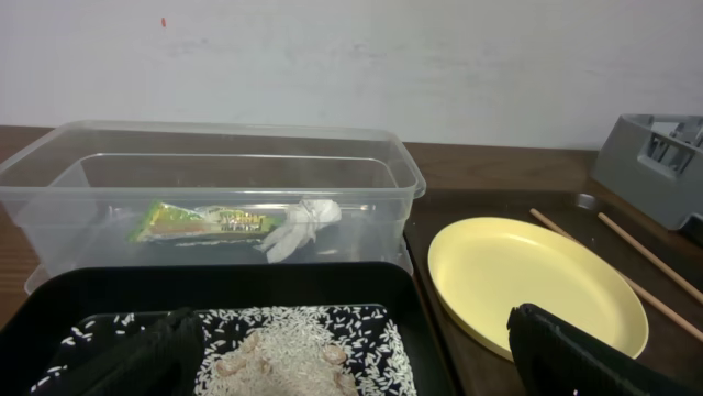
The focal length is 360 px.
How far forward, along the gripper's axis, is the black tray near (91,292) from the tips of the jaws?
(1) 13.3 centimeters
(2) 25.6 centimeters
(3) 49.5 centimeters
(1) 13.3 centimeters

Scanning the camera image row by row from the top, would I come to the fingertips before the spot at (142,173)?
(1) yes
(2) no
(2) no

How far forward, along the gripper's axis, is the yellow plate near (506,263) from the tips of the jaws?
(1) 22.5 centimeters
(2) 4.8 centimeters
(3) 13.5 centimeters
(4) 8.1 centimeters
(1) 22.5 centimeters

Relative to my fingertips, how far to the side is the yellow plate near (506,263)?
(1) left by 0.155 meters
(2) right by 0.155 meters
(2) right by 0.155 meters

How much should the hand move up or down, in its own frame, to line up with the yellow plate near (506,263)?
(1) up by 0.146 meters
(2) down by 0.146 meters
(2) down by 0.146 meters

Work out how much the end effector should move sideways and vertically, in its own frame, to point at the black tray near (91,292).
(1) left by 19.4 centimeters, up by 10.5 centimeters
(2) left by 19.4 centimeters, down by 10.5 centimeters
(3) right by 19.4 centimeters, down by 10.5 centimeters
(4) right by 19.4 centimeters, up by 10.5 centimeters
(2) left by 19.4 centimeters, down by 10.5 centimeters

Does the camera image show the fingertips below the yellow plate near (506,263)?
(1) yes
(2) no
(1) yes

